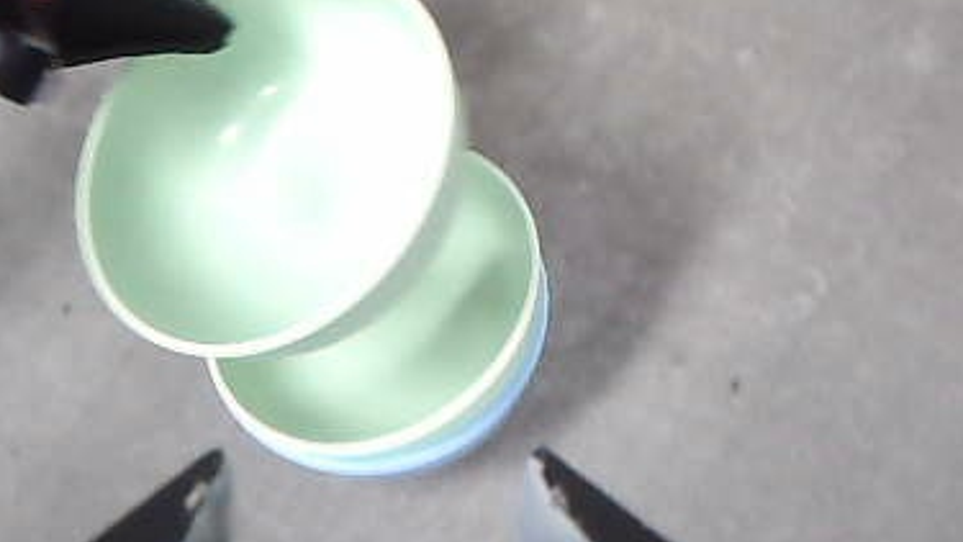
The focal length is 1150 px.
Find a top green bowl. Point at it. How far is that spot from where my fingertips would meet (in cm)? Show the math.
Where the fingertips would meet: pixel (378, 478), depth ≈ 13.4 cm
Top green bowl: pixel (260, 175), depth ≈ 42.1 cm
Ahead = object depth - fingertip depth = 42.1 - 13.4 = 28.7 cm
Right of the fingertips ≈ -4.3 cm
Down from the fingertips ≈ -5.5 cm
Total distance = sqrt(ahead^2 + right^2 + down^2) = sqrt(28.7^2 + (-4.3)^2 + (-5.5)^2) = 29.5 cm
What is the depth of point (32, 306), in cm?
54.6
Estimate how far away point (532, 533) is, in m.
0.122
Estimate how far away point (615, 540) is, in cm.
10.6
